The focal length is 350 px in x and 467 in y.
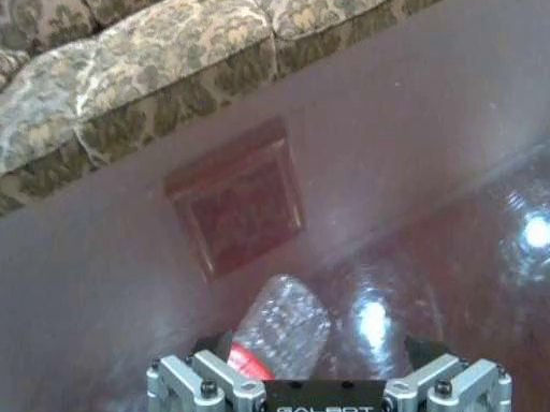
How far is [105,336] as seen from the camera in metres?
0.406

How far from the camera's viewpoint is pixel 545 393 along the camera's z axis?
0.250m

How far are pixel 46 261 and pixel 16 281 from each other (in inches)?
1.68

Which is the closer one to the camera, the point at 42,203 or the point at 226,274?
the point at 226,274

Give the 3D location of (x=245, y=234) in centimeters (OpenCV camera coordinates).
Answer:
(-3.6, 2.7, 44.3)

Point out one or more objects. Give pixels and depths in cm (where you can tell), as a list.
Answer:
- clear red-labelled bottle (279, 330)
- square inlay (234, 194): 49.8 cm

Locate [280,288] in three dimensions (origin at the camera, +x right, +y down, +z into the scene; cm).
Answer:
(0.5, 5.2, 29.3)

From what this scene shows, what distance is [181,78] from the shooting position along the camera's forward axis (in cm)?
97.0

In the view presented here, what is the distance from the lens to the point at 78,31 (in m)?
1.406

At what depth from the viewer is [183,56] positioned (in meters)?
0.999

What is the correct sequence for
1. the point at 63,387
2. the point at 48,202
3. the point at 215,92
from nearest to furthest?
the point at 63,387 → the point at 48,202 → the point at 215,92

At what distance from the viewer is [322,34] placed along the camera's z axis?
101.1cm

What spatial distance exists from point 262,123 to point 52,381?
390 mm

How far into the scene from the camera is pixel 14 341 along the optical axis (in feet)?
1.443

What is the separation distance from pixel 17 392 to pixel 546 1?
2.916 feet

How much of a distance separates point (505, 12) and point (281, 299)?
0.608 meters

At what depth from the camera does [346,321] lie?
331 mm

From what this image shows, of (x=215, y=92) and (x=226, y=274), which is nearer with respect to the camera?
(x=226, y=274)
